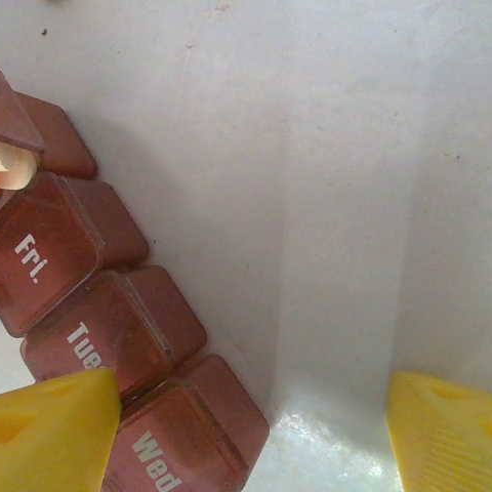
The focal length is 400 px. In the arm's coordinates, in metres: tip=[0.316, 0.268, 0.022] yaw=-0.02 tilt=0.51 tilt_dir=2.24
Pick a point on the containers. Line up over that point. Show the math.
Containers: at (54, 256)
Going straight down, the gripper lands at: (263, 376)
Error right in the image ≈ -0.043 m
Error up in the image ≈ 0.031 m
Image right, in the arm's axes = (cos(yaw), sin(yaw)) = (cos(-0.02), sin(-0.02)) = (1.000, -0.020)
Image up, in the arm's axes = (-sin(yaw), cos(yaw)) = (0.020, 1.000)
Move = error right × image right + error up × image up = -0.043 × (1.000, -0.020) + 0.031 × (0.020, 1.000) = (-0.042, 0.032) m
New position = tip + move = (0.316, 0.268) + (-0.042, 0.032) = (0.274, 0.300) m
Distance to move = √((-0.042)² + 0.032²) = 0.053 m
Lined up before the move (within 0.02 m)? 0.053 ≥ 0.02, so no
